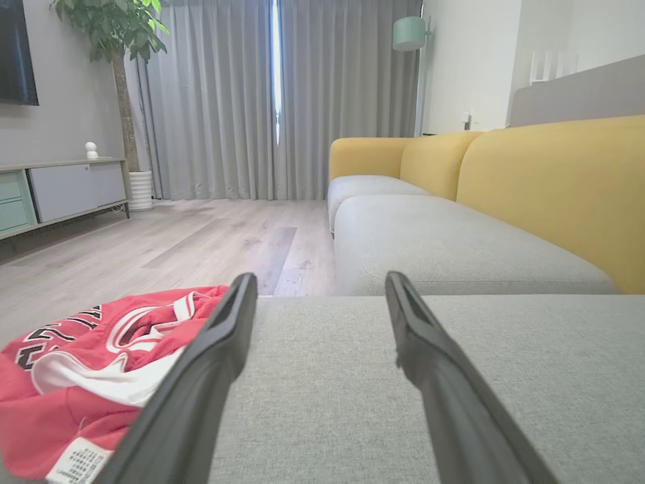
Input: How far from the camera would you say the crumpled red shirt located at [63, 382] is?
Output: 22.7 centimeters.
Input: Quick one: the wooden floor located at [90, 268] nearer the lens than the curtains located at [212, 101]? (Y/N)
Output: Y.
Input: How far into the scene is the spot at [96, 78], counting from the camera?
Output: 282.6 centimeters.
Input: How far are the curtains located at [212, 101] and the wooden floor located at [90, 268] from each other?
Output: 251.2 centimeters.
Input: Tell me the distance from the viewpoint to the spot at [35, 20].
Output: 218.1 centimeters.
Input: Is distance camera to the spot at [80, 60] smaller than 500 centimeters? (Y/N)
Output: Y.
